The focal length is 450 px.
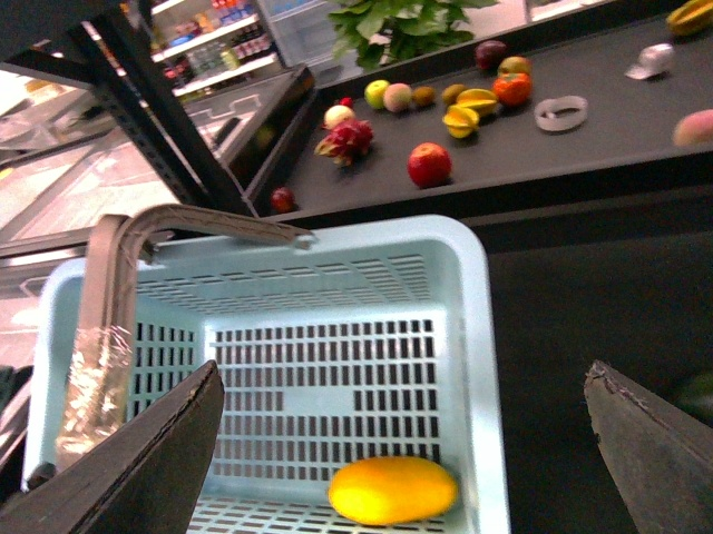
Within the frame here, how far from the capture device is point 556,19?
120.7 centimetres

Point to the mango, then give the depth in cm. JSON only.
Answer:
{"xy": [391, 491], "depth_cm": 39.2}

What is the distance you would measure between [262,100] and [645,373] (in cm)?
135.7

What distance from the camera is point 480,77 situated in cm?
129.1

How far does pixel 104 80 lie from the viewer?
73.0 centimetres

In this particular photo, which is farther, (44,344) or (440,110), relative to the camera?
(440,110)

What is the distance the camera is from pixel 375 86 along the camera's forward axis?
1.41m

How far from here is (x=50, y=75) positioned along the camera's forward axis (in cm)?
67.1

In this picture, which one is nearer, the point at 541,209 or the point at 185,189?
the point at 541,209

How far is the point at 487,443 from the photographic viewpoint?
26.4cm

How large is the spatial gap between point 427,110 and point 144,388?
1087mm

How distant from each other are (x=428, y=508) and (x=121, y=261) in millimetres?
325

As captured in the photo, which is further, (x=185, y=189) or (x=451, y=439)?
(x=185, y=189)

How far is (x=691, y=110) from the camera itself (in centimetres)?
83.9

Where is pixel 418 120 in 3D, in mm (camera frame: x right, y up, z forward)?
(173, 430, 1253)

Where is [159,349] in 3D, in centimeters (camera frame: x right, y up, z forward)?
(-22.4, -8.8, 50.1)

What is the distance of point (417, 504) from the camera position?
388mm

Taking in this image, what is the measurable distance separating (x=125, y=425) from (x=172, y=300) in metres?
0.45
